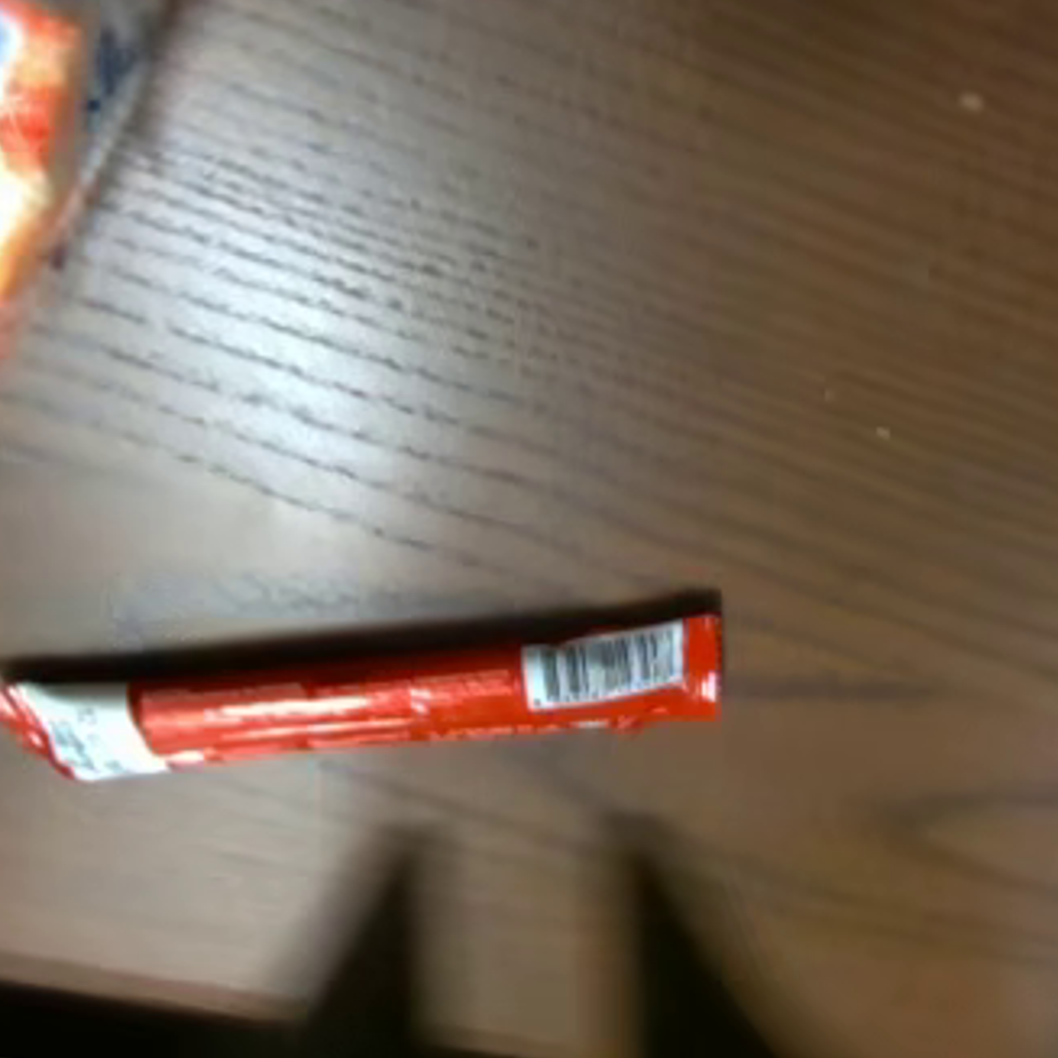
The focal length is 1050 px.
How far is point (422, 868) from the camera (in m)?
0.273
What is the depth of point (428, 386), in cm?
18.3
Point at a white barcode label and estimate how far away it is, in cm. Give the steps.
Position in the image: (613, 668)
Edge pixels: (524, 681), (680, 655)
Size in the image = √((680 − 524)² + (681 − 655)²) = 158 px
Physical size ≈ 3.2 cm
Depth = focal length × physical size ÷ size in the image = 1050 × 3.2 ÷ 158 = 21.3 cm
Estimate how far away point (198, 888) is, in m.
0.279
